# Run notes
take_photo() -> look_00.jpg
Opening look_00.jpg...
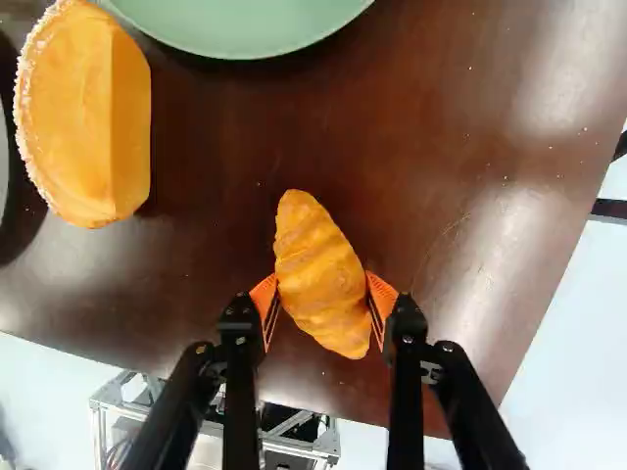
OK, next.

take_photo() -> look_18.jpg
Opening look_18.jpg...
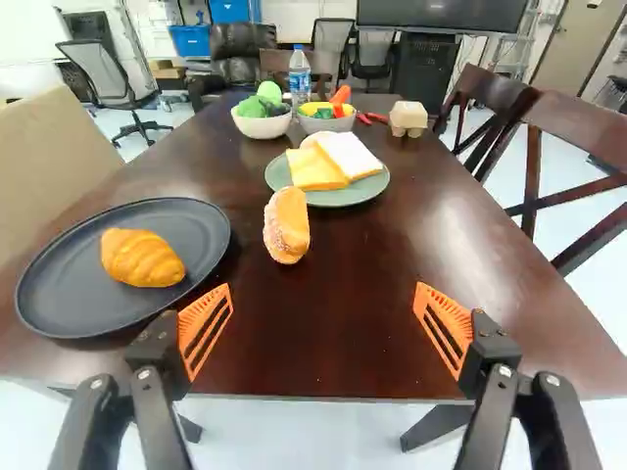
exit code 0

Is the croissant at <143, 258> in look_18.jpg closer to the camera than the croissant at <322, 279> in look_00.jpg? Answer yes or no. no
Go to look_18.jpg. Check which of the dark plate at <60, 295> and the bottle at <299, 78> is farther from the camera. the bottle
